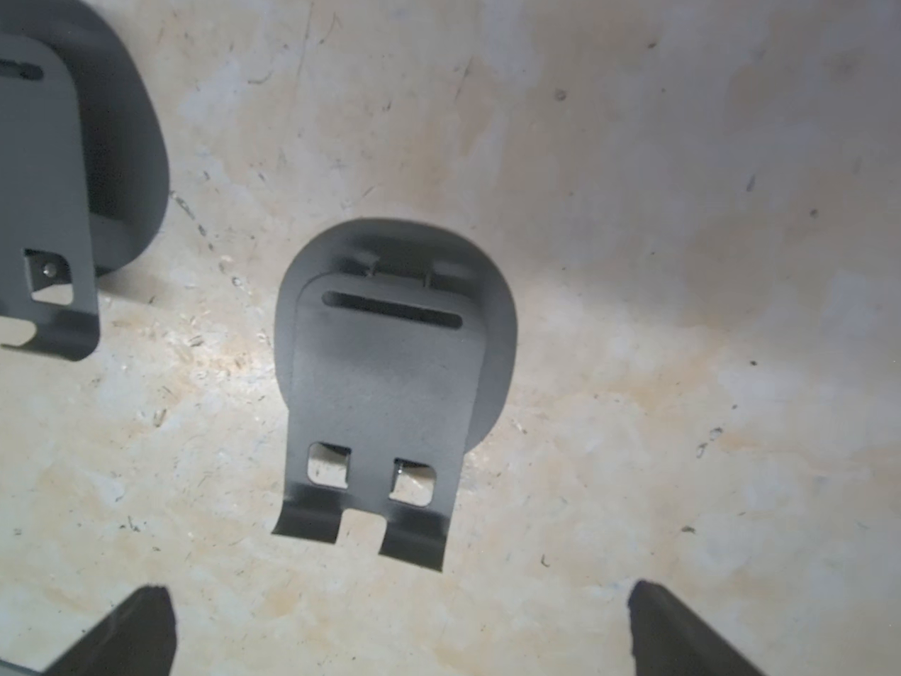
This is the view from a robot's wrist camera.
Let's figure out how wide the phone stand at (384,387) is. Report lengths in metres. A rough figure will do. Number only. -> 0.08
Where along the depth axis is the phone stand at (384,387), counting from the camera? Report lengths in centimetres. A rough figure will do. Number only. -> 15
